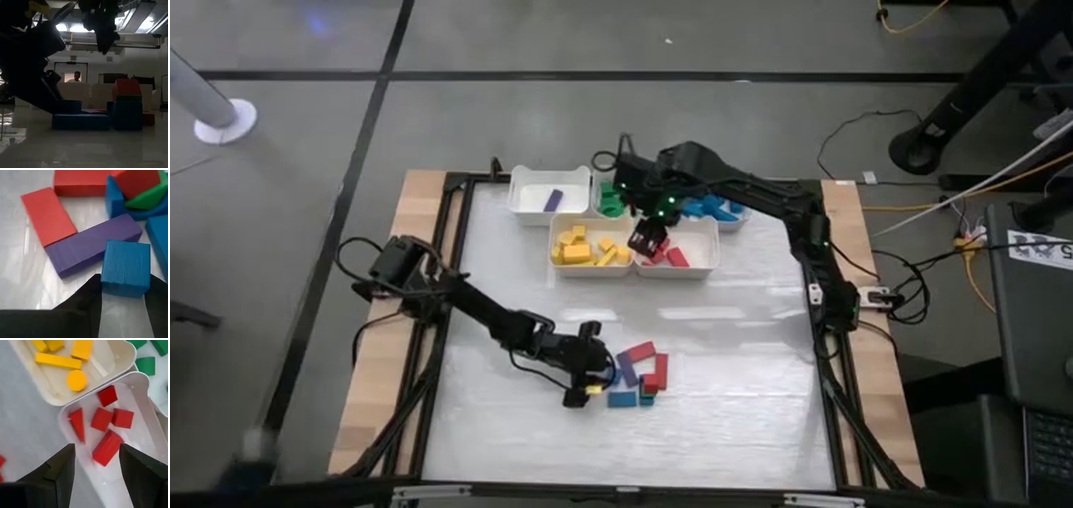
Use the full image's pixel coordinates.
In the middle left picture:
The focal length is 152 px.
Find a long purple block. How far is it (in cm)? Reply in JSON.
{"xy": [93, 244], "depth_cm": 11.5}
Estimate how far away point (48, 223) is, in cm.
12.2
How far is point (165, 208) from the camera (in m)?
0.131
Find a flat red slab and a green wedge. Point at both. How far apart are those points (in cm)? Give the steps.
Flat red slab: pixel (47, 215), depth ~ 12.5 cm
Green wedge: pixel (149, 197), depth ~ 11.9 cm
Offset across the image ~ 8.4 cm
Depth offset = 12.5 - 11.9 = 0.6 cm
Distance = sqrt(offset across the image**2 + depth offset**2) = sqrt(8.4**2 + 0.6**2) = 8.4 cm
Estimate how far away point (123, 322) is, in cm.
10.7
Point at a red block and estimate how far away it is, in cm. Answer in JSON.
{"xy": [137, 181], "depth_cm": 11.0}
